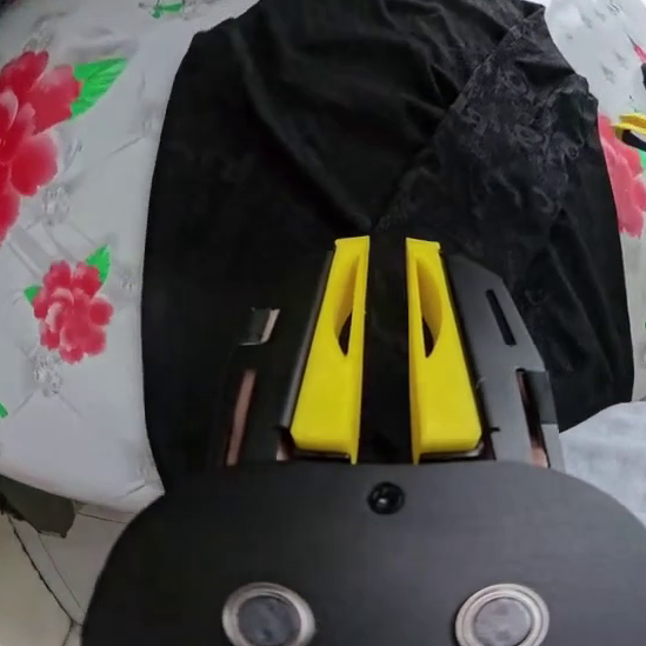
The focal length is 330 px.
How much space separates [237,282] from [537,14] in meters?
0.519

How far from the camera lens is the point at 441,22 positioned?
0.246m

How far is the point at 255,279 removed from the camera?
0.767ft

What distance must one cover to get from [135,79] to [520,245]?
379 millimetres

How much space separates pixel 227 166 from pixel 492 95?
0.897 ft

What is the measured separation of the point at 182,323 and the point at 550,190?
1.152 feet

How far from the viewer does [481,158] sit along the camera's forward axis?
0.821 feet

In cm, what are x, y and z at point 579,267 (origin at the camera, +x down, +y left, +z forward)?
(-4.5, -26.2, 26.9)

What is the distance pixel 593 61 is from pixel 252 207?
1.867ft

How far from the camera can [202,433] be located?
225 millimetres

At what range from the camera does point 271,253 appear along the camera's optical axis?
235 millimetres

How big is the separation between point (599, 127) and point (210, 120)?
481 millimetres

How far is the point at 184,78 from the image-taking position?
0.694 ft

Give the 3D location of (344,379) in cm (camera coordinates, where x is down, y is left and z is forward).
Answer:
(1.3, -0.5, 7.8)

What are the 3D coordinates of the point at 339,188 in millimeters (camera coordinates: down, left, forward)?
(-101, -11, 237)

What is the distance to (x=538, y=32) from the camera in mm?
256

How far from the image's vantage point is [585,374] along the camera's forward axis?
0.868ft

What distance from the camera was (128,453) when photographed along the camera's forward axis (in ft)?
0.733
